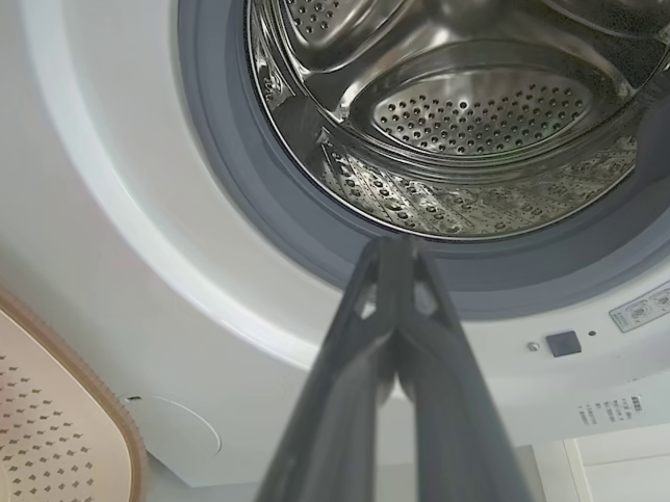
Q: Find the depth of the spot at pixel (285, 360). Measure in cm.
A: around 43.5 cm
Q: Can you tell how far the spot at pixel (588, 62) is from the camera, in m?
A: around 0.600 m
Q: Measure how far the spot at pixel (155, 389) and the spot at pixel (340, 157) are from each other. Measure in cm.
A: around 38.3 cm
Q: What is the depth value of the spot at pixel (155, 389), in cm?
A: around 50.7 cm
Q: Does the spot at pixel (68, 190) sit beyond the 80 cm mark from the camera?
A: no
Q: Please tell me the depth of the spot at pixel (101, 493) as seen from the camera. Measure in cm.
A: around 44.6 cm
